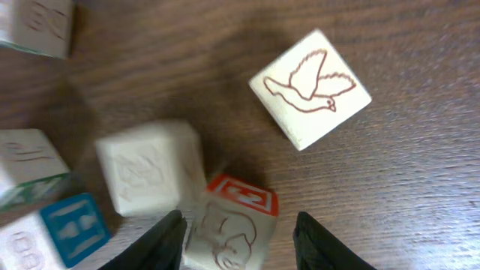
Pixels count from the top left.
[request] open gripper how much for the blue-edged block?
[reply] It measures about 26mm.
